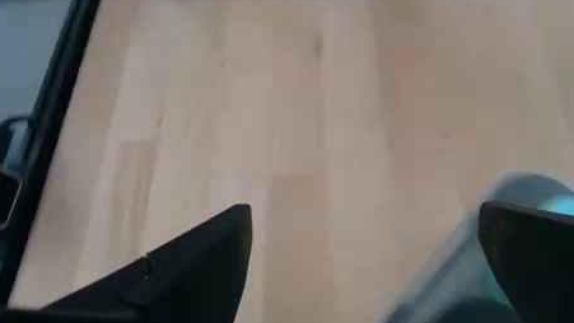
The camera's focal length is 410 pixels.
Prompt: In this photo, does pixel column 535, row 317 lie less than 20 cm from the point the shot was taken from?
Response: yes

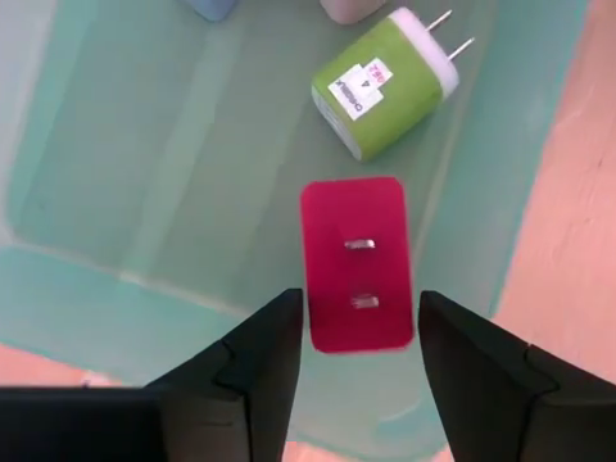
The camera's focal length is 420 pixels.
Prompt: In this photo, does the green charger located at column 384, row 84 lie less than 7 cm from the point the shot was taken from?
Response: no

